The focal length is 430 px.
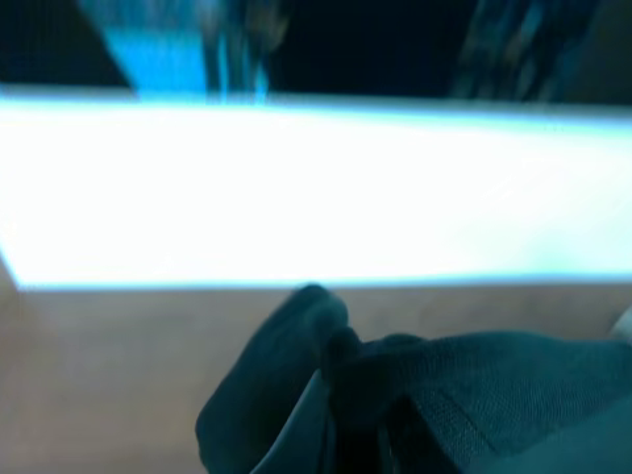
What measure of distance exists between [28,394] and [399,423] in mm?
837

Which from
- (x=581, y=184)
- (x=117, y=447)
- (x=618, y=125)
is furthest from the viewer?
(x=581, y=184)

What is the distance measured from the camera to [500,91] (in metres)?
0.724

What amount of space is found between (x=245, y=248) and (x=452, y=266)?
0.449 metres

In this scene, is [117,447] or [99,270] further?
[99,270]

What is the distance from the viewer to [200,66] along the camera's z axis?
0.705 m

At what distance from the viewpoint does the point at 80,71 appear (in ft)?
2.332

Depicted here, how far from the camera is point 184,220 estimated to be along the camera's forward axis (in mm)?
840

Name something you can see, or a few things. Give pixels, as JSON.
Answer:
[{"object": "bunched black fabric", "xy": [325, 362]}]

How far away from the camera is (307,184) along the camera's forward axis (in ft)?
2.611

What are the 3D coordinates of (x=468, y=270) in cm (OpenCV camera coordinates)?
(34.3, 7.6, 93.6)

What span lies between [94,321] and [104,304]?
0.144 feet

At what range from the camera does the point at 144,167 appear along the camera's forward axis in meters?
0.770

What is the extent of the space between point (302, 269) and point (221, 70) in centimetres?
41.9

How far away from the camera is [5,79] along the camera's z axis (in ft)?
2.357

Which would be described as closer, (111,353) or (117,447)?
(117,447)

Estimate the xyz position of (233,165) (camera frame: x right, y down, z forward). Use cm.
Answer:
(-14.3, -12.6, 76.9)

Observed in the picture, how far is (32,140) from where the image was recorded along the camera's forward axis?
0.735 meters
